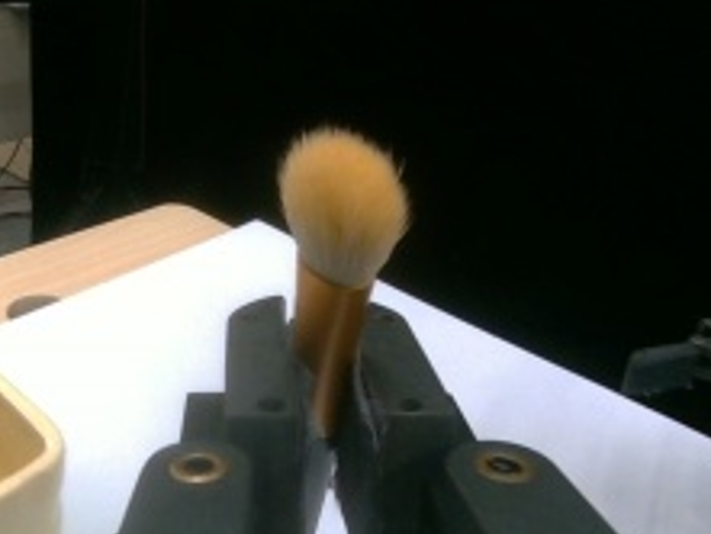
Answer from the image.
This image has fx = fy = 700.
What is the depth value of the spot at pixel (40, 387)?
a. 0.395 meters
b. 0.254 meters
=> a
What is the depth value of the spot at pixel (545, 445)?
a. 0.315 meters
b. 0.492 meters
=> b
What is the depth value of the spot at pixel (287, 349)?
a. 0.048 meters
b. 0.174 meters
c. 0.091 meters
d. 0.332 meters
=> c
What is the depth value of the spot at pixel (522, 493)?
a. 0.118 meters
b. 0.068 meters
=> b
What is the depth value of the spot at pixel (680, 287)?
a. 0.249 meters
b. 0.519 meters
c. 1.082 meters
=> c
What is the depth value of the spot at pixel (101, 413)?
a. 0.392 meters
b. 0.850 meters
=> a
